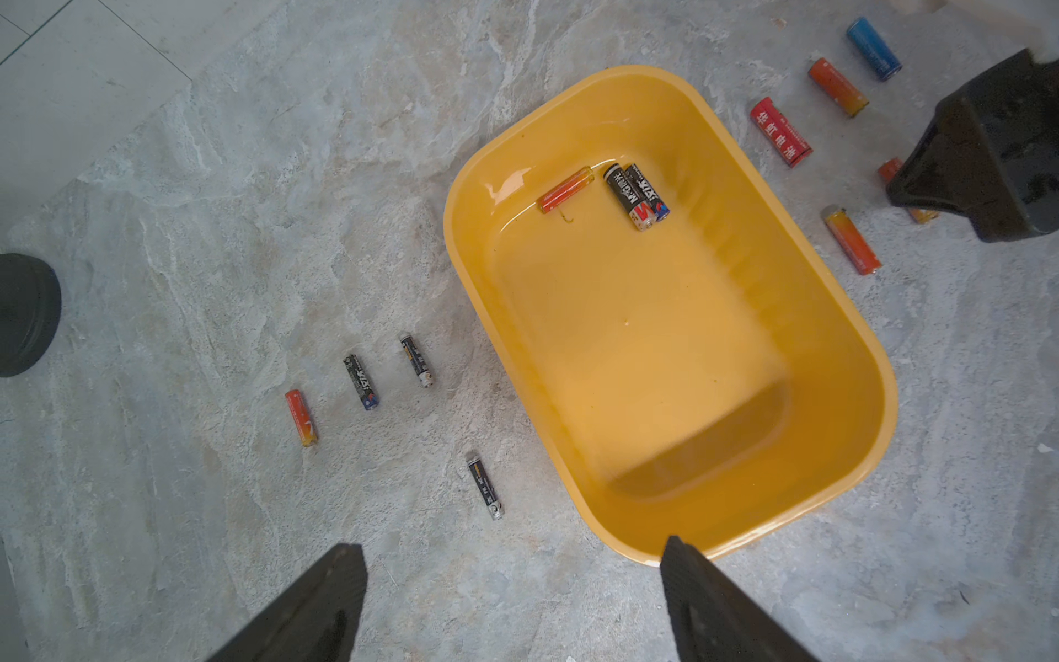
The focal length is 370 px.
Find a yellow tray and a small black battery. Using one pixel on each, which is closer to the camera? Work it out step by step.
Yellow tray: at (700, 370), depth ≈ 24.4 cm
Small black battery: at (358, 375), depth ≈ 28.0 cm
Depths: 24.4 < 28.0
Closer to the camera: yellow tray
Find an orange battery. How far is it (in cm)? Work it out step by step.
Location: (825, 74)
Edge pixels: (814, 63), (860, 109)
Size in pixels = √((860 − 814)² + (109 − 63)²) = 65 px
Real size ≈ 4.2 cm
Distance = focal length × real size ÷ size in pixels = 370 × 4.2 ÷ 65 = 23.9 cm
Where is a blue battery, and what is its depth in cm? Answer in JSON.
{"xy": [862, 33], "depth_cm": 24.9}
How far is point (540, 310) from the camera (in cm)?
26.8
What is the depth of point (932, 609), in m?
0.211
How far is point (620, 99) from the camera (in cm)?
23.5
